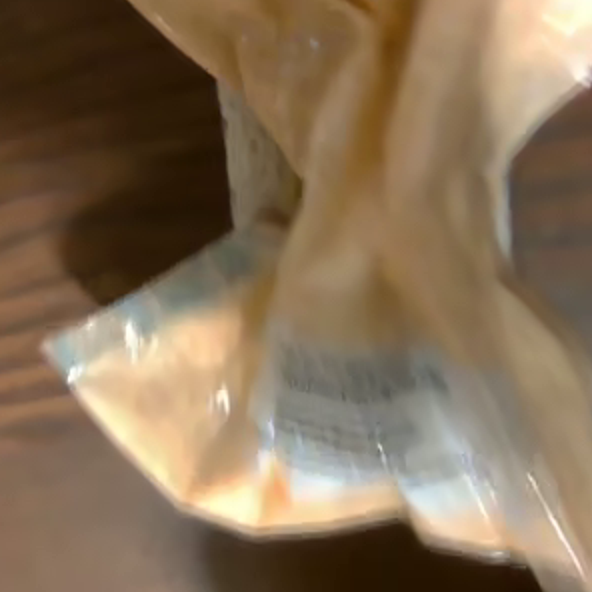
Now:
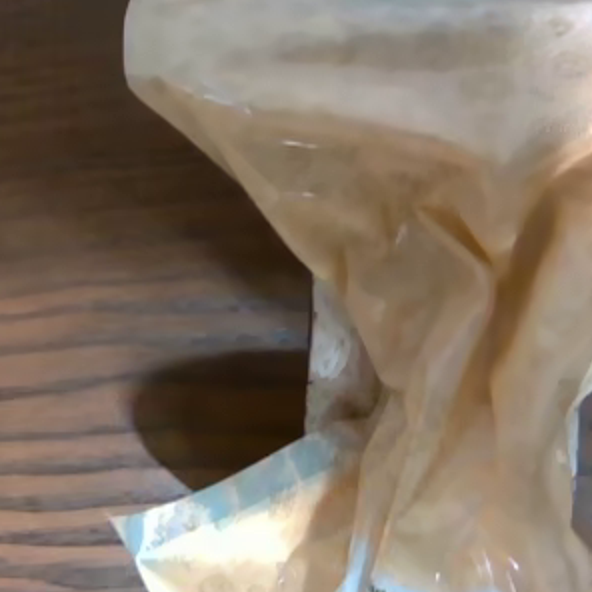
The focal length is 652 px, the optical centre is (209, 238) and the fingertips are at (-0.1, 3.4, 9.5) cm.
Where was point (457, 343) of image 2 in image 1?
[340, 93]
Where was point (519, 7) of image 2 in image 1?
out of view
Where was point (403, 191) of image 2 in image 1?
out of view
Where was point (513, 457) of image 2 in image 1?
[402, 189]
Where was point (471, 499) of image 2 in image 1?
[372, 244]
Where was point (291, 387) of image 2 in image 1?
[215, 208]
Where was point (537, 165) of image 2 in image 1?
out of view
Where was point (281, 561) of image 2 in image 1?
[218, 366]
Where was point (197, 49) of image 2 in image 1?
out of view
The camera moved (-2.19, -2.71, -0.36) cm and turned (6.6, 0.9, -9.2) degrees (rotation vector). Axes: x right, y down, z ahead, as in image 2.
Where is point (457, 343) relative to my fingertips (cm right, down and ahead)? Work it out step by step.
In image 1: (340, 93)
Lens distortion: small
Without the rotation = (340, 93) rotated by (-6.6, -0.9, 9.2) degrees = (342, 192)
Shift in y = 192 − 343 = -151 px
Pixels from centre = 192 − 238 = -46 px
Depth = (focal length × move down − pixels from centre × move ahead) / shift = (652 × (-2.71) − (-46) × (-0.36)) / (-151) = (-1766.92 − 16.56) / (-151) = -1783.48 / (-151) = 11.8 cm
Right of the camera = (x − centre x) × depth / focal length = (457 − 209) × 11.8 / 652 = 4.5 cm
Down from the camera = (y − centre y) × depth / focal length = (343 − 238) × 11.8 / 652 = 1.9 cm
Offset = (right, down, depth) − fingertips = (4.5, 1.9, 11.8) − (-0.1, 3.4, 9.5) = (4.6, -1.5, 2.3) cm
Is that point where the fingertips would close? no
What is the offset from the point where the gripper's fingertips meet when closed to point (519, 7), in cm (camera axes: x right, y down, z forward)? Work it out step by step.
In image 1: out of view, so can't triangulate
Depth by eye ≈ 11.7 cm
Right of the camera = (x − centre x) × depth / focal length = (519 − 209) × 11.7 / 652 = 5.6 cm
Down from the camera = (y − centre y) × depth / focal length = (7 − 238) × 11.7 / 652 = -4.1 cm
Offset = (right, down, depth) − fingertips = (5.6, -4.1, 11.7) − (-0.1, 3.4, 9.5) = (5.7, -7.5, 2.2) cm
Is that point where the fingertips would close? no
